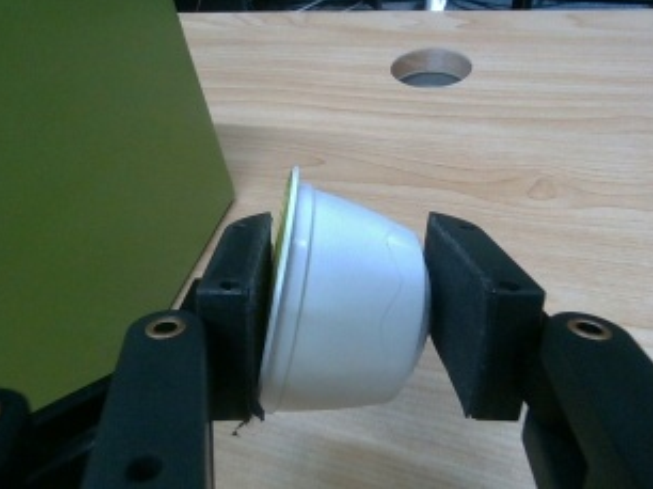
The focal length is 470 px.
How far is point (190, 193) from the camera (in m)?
0.19
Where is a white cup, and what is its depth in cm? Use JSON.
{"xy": [336, 302], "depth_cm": 7.9}
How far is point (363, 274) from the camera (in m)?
0.08
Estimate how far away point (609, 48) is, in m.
0.28
